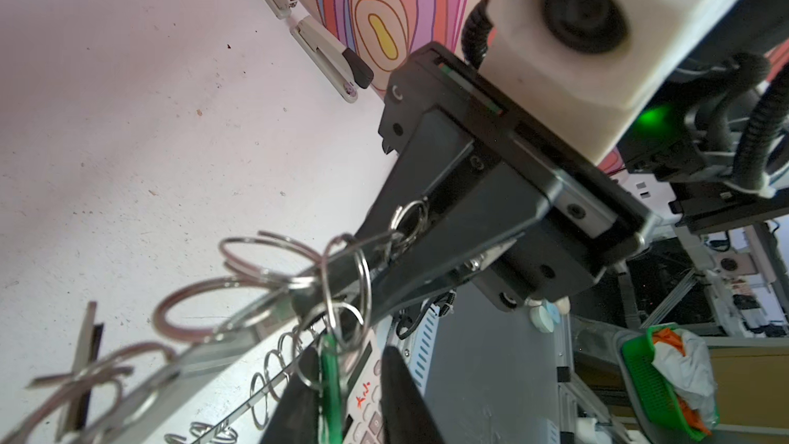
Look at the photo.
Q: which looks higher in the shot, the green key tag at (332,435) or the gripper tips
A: The gripper tips
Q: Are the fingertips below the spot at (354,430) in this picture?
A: No
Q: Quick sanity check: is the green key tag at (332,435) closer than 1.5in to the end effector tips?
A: Yes
